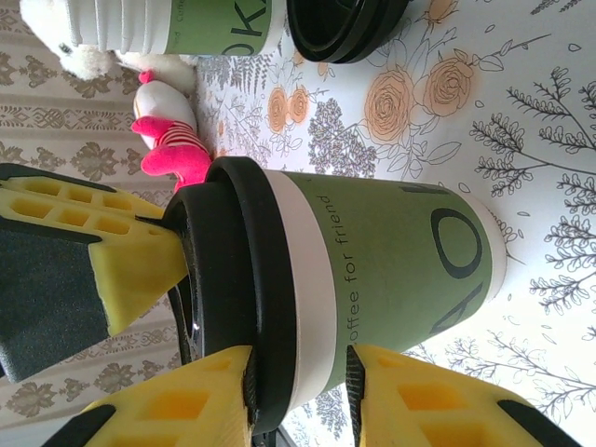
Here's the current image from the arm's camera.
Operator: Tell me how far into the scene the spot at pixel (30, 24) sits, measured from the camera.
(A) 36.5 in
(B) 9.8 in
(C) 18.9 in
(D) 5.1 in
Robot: C
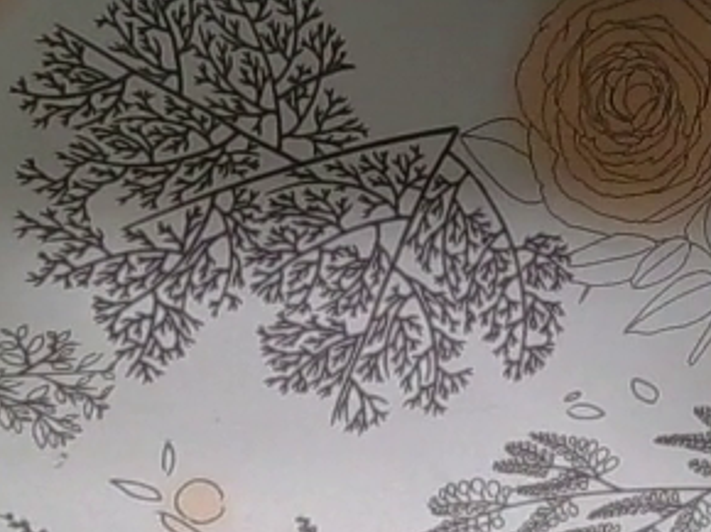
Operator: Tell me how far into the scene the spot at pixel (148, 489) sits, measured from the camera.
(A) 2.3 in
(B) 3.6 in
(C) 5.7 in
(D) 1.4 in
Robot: C
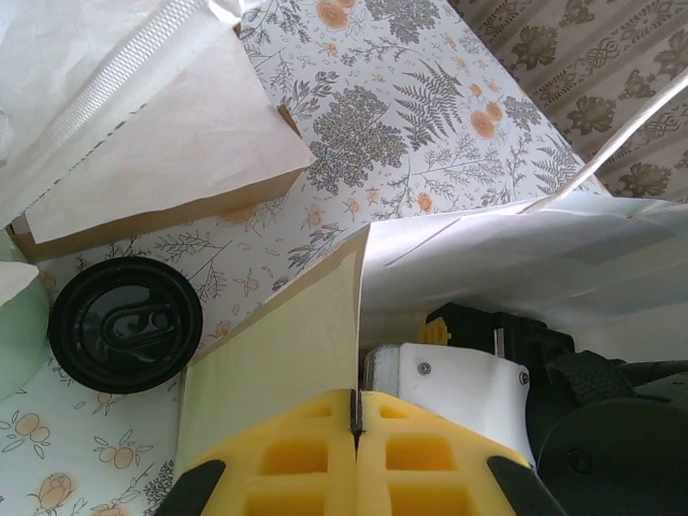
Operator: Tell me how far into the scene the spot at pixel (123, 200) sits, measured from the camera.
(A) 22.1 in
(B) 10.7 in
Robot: B
